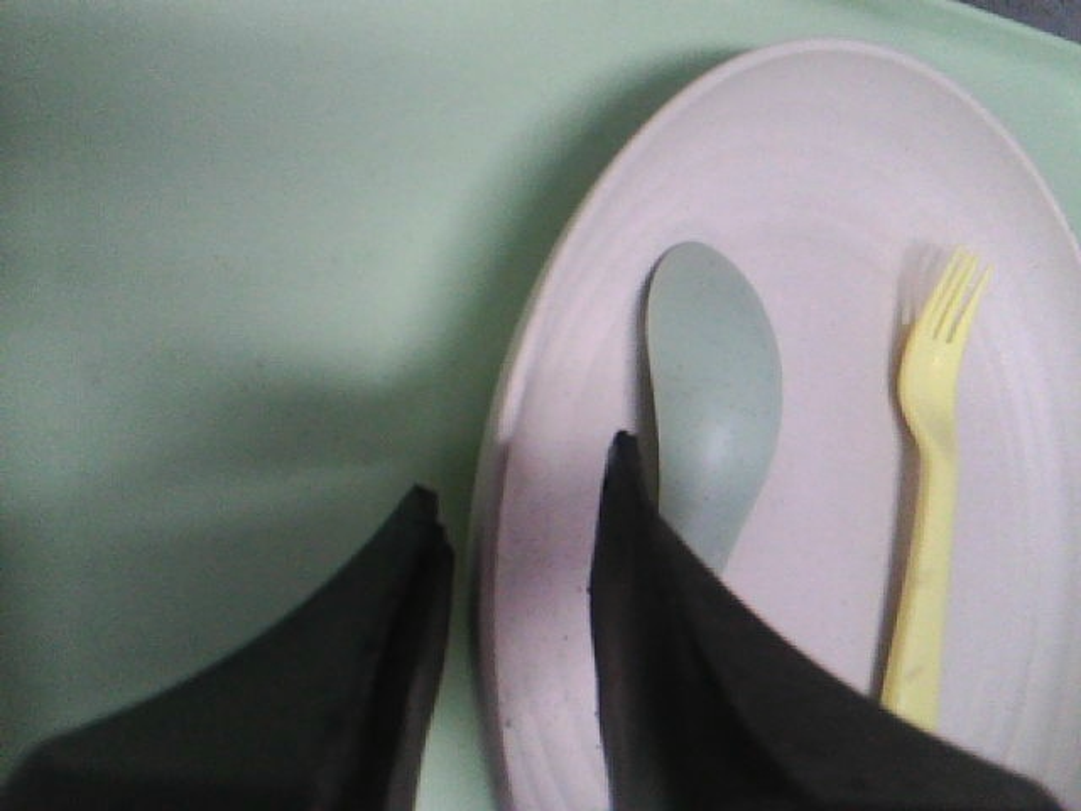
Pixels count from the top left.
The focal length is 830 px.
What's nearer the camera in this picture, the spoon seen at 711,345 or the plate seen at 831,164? spoon
